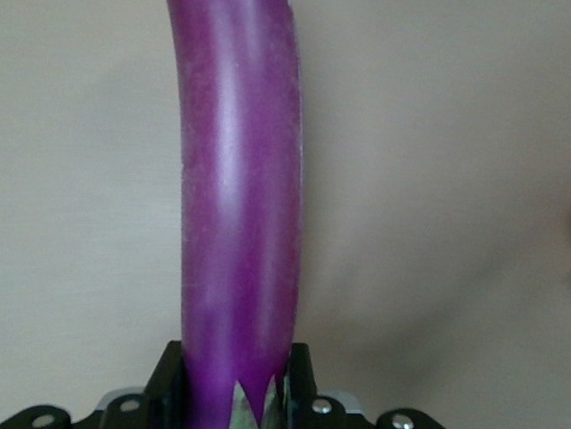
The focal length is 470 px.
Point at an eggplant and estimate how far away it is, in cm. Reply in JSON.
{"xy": [231, 17], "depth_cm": 11.3}
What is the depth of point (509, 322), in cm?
21.4
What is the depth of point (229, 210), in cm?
11.7
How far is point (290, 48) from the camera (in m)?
0.12
